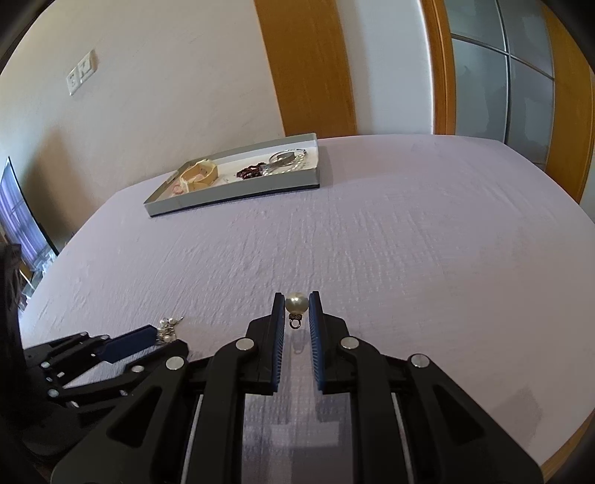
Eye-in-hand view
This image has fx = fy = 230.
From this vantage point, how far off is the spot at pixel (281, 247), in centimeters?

22.2 cm

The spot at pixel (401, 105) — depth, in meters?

0.417 m

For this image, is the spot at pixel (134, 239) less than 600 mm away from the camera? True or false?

True

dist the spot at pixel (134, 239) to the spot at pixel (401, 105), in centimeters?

59.6 cm

